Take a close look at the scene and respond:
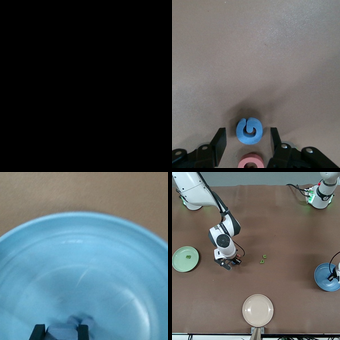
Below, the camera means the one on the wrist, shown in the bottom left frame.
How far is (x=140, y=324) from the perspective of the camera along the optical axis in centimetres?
17.9

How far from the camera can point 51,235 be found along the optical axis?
16.7 centimetres

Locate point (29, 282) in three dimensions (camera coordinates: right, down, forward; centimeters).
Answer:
(-4.6, 2.3, 17.9)

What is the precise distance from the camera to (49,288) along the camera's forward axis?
180mm

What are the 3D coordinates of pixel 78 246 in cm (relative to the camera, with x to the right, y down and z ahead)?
(-0.5, -0.7, 17.2)

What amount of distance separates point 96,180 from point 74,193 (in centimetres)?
2.1

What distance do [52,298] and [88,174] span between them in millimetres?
106

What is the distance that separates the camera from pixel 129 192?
0.586ft

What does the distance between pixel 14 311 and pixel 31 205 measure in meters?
0.092

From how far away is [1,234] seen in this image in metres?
0.185

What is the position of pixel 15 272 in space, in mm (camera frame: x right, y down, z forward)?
(-56, 14, 174)

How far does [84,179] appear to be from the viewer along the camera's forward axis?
0.179 meters

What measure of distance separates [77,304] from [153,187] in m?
0.113

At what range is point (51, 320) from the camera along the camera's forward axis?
0.182 m

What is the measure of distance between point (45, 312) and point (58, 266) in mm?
42

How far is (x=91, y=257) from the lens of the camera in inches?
6.88

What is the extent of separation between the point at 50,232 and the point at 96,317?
0.259 ft

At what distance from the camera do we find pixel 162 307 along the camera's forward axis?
0.569 feet
